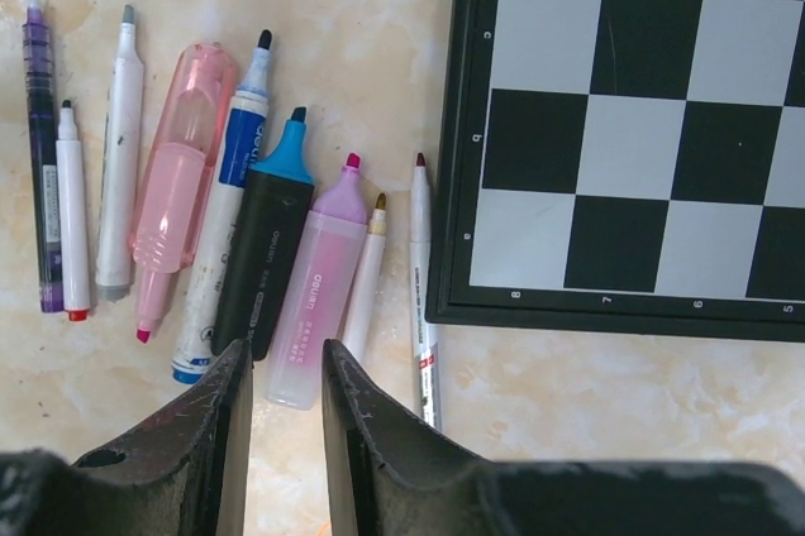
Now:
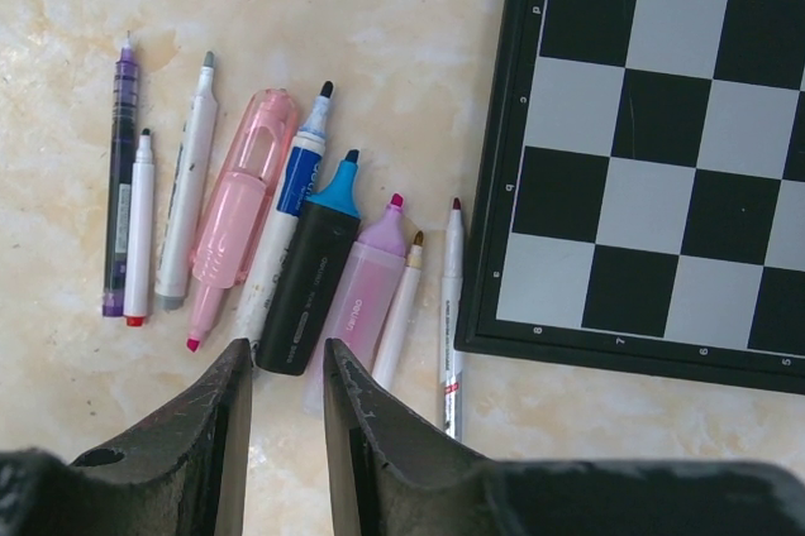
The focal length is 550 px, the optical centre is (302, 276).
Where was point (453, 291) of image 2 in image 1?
[422, 257]
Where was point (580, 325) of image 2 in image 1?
[562, 285]
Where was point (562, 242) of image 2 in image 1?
[539, 195]
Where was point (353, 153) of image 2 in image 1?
[300, 111]
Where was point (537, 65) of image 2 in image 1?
out of view
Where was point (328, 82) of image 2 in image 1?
[266, 31]
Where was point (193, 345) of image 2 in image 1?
[143, 336]
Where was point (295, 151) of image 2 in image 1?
[234, 113]
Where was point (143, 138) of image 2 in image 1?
[64, 111]
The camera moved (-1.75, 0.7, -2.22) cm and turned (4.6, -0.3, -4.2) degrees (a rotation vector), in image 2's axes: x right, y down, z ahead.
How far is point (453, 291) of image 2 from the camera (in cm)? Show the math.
In image 1: (422, 257)
Lens distortion: small
Corrected for the turn = (422, 257) rotated by (-4.6, 0.3, 4.2) degrees = (425, 310)
Shift in x = 425 - 453 = -28 px
Pixels from centre = 425 - 302 = 123 px
Depth = (focal length * move right - pixels from centre * move ahead) / shift = (550 * (-1.75) - 123 * (-2.22)) / (-28) = (-962.5 - (-273.06)) / (-28) = -689.44 / (-28) = 24.6 cm
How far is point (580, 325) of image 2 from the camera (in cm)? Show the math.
In image 1: (562, 285)
Lens distortion: small
Corrected for the turn = (562, 285) rotated by (-4.6, 0.3, 4.2) degrees = (564, 349)
Shift in y = 349 - 325 = 24 px
Pixels from centre = 349 - 276 = 73 px
Depth = (focal length * move down - pixels from centre * move ahead) / shift = (550 * 0.7 - 73 * (-2.22)) / 24 = (385 - (-162.06)) / 24 = 547.06 / 24 = 22.8 cm
